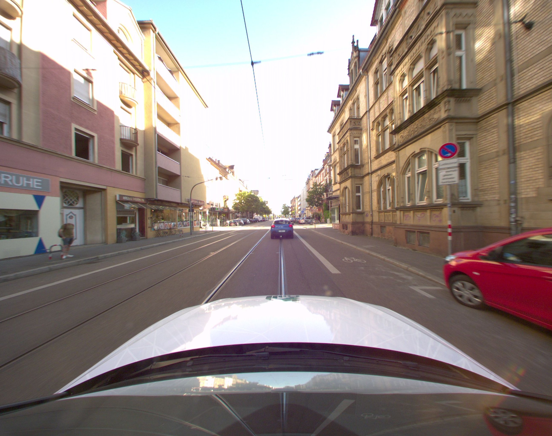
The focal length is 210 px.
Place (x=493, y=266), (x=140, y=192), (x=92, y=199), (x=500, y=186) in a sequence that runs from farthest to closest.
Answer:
(x=140, y=192), (x=92, y=199), (x=500, y=186), (x=493, y=266)

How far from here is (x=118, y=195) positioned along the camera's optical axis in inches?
551

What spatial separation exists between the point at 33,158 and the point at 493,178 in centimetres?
1811

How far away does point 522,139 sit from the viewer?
225 inches

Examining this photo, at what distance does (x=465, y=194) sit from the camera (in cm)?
719

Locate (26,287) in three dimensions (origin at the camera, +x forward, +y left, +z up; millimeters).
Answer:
(5243, 6432, -1771)

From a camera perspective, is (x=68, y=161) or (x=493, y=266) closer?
(x=493, y=266)

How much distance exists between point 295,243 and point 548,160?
9.68 m

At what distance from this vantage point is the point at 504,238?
3.05 metres

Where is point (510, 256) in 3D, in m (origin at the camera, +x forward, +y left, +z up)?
(3.12, -3.49, -0.59)

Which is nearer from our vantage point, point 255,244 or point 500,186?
point 500,186

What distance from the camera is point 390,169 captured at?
1254 cm

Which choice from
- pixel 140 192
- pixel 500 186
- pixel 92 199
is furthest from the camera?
pixel 140 192

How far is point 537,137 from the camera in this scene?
539 cm

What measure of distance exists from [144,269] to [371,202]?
14159mm

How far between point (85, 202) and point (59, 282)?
9.66 m

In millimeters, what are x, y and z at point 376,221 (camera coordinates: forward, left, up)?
(14504, -6813, -314)

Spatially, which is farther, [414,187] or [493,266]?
[414,187]

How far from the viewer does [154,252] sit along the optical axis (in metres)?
10.6

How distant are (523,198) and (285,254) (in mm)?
7459

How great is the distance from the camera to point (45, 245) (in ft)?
32.0

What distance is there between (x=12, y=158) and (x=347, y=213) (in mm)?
19079

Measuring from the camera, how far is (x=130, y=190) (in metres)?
15.4
